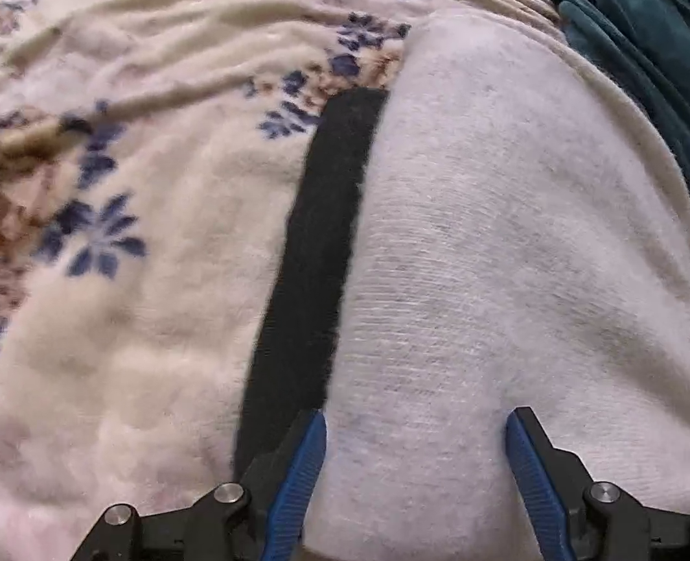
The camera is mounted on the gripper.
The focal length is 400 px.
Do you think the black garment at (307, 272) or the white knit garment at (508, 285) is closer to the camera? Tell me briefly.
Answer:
Pretty sure it's the white knit garment.
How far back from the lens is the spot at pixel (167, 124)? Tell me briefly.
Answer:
I'd say 0.218 m.
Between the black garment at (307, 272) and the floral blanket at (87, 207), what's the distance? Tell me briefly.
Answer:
Straight line: 0.140 m.
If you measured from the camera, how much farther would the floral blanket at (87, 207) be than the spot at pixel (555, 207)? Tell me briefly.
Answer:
Around 0.056 m, I think.
